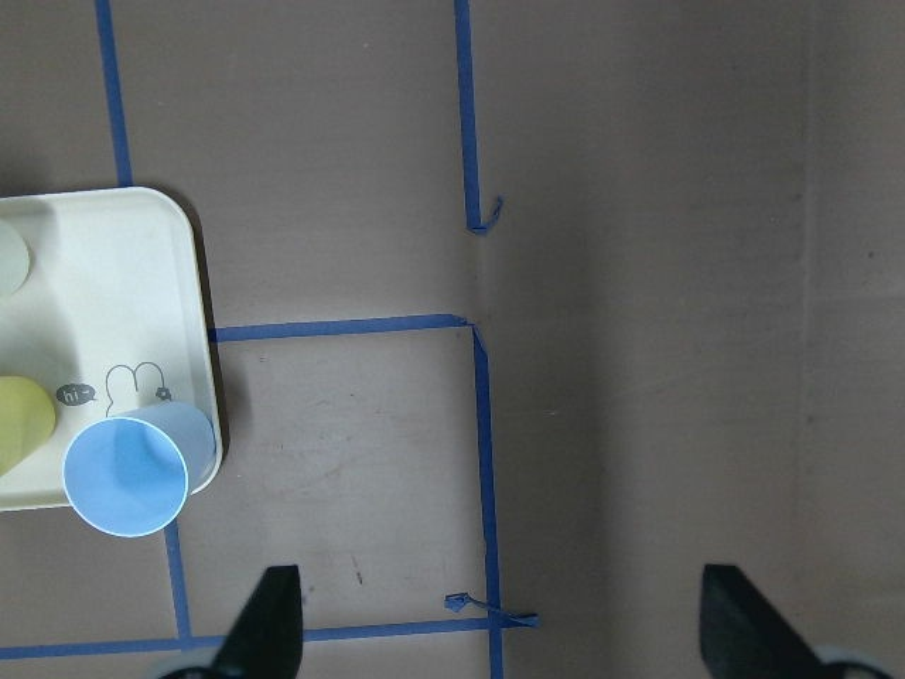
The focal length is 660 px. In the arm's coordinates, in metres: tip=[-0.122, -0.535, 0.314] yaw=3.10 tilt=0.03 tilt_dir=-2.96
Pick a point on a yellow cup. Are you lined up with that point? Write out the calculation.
Yellow cup: at (26, 406)
Where the gripper would land: (464, 374)
Gap right in the image ≈ -0.296 m
Gap up in the image ≈ -0.009 m
Image right, in the arm's axes = (cos(yaw), sin(yaw)) = (cos(3.10), sin(3.10)) = (-0.999, 0.042)
Image up, in the arm's axes = (-sin(yaw), cos(yaw)) = (-0.042, -0.999)
Move = gap right × image right + gap up × image up = -0.296 × (-0.999, 0.042) + (-0.009) × (-0.042, -0.999) = (0.296, -0.003) m
Goal = tip + move = (-0.122, -0.535) + (0.296, -0.003) = (0.174, -0.538) m
Length of the move = √(0.296² + (-0.003)²) = 0.296 m
Lined up (within 0.02 m)? 0.296 ≥ 0.02, so no
